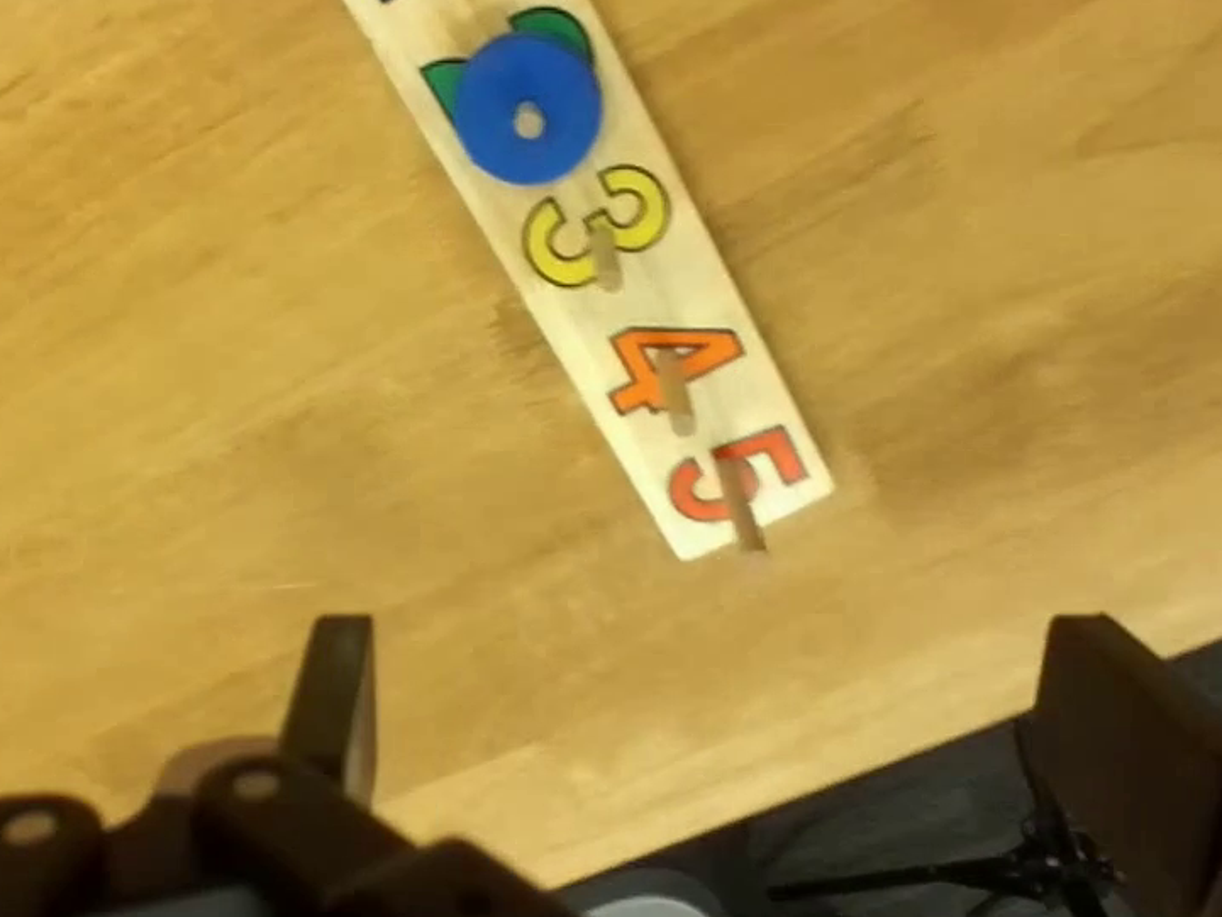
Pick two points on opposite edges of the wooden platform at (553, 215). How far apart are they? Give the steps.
Actual span ≈ 5.4 cm
Edges: (493, 252), (666, 148)
Span in pixels = √((666 - 493)² + (252 - 148)²) = 202 px
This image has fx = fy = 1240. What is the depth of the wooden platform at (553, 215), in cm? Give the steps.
Depth = focal length × actual span / span in pixels = 1240 × 5.4 / 202 = 33.1 cm
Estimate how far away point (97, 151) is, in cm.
33.9
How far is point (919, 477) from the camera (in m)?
0.394
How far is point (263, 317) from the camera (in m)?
0.365
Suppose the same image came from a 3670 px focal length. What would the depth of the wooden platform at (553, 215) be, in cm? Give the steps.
Depth = focal length × actual span / span in pixels = 3670 × 5.4 / 202 = 98.1 cm
